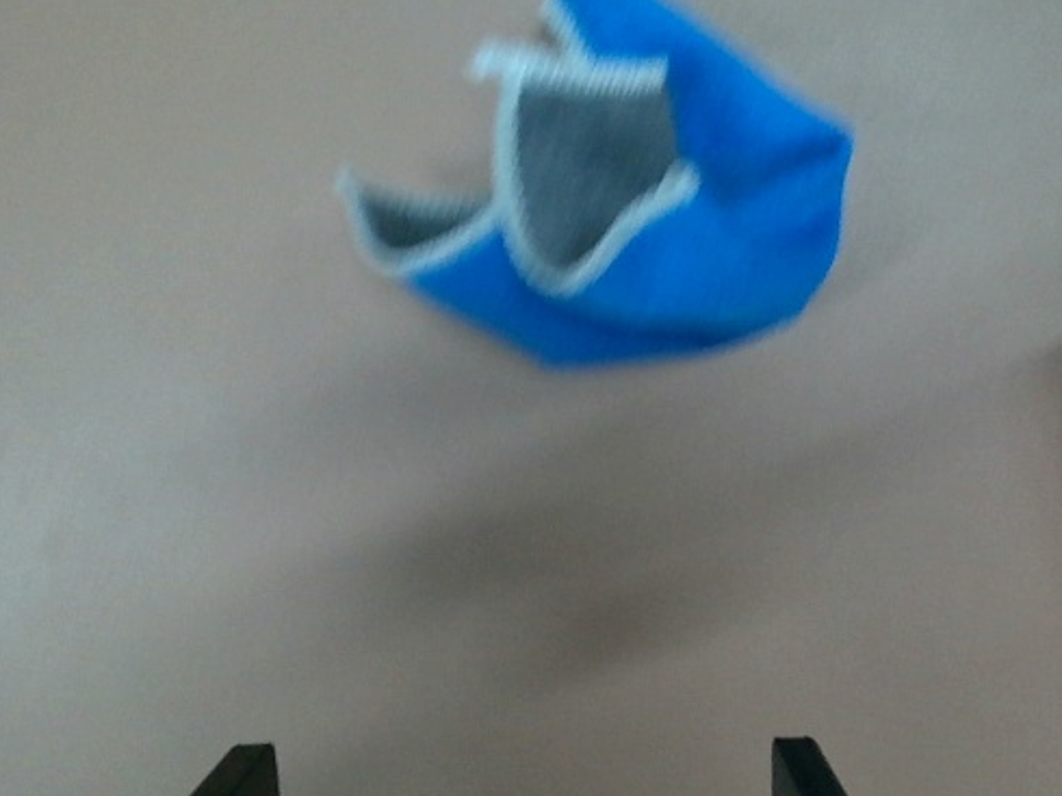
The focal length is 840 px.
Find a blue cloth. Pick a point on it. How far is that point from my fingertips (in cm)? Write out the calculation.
Where the fingertips would meet: pixel (528, 751), depth ≈ 16.4 cm
Blue cloth: pixel (662, 213), depth ≈ 22.0 cm
Ahead = object depth - fingertip depth = 22.0 - 16.4 = 5.6 cm
Right of the fingertips ≈ 3.1 cm
Down from the fingertips ≈ -12.1 cm
Straight-line distance = √(ahead² + right² + down²) = √(5.6² + 3.1² + (-12.1)²) = 13.7 cm
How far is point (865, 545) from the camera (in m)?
0.318
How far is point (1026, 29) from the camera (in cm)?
27.8
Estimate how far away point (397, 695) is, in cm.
34.8
